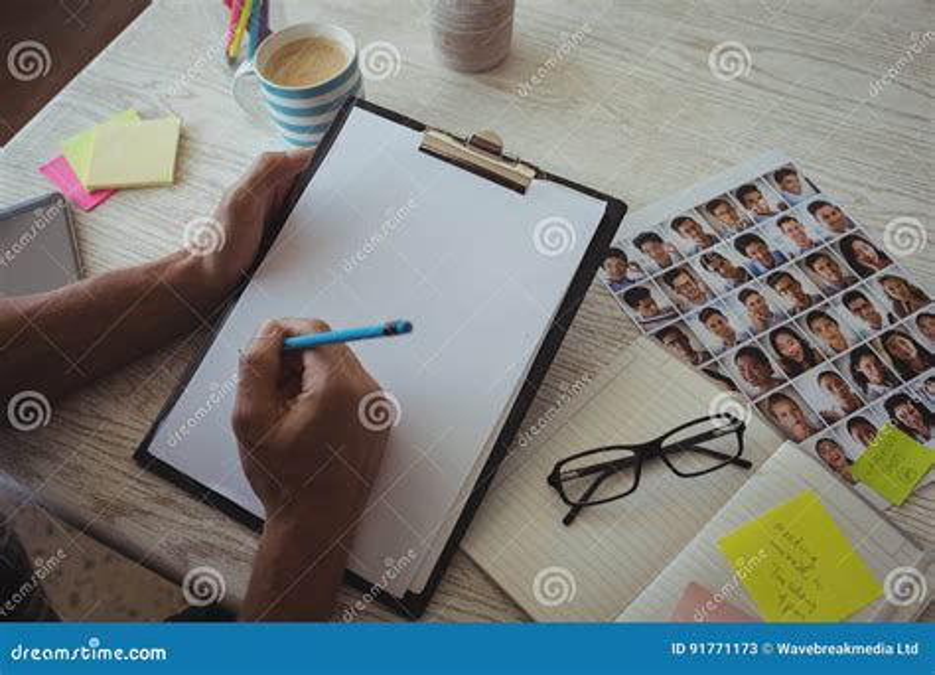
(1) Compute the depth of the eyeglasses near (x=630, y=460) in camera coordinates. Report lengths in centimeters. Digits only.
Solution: 78.1
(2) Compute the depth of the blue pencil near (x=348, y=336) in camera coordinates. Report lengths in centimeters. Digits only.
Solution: 72.8
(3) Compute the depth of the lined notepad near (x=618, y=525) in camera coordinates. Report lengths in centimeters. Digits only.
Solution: 76.5
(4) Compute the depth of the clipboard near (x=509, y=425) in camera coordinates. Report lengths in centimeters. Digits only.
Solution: 78.1
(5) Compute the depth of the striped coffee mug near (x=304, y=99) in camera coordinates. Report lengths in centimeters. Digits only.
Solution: 86.6
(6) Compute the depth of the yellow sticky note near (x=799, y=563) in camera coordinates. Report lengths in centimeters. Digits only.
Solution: 74.5
